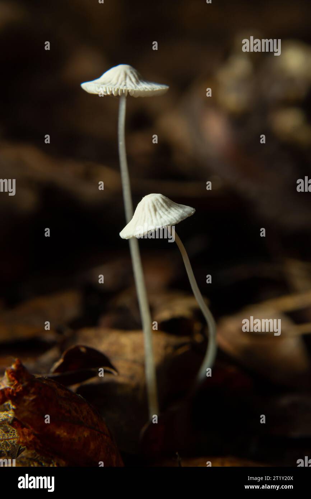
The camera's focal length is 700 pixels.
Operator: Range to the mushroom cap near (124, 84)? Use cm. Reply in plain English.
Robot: Relative to the camera, the mushroom cap near (124, 84) sits at a depth of 9.5 centimetres.
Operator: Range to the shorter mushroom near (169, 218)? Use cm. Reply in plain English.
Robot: Relative to the camera, the shorter mushroom near (169, 218) sits at a depth of 8.8 centimetres.
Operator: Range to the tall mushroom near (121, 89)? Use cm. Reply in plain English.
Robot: Relative to the camera, the tall mushroom near (121, 89) sits at a depth of 9.7 centimetres.
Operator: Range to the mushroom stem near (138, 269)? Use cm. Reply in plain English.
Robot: Relative to the camera, the mushroom stem near (138, 269) sits at a depth of 10.2 centimetres.
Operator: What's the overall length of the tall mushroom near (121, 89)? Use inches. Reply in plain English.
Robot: The object referred to as the tall mushroom near (121, 89) is roughly 2.0 inches long.
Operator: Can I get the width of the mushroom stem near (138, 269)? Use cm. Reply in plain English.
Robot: The breadth of the mushroom stem near (138, 269) is about 0.1 centimetres.
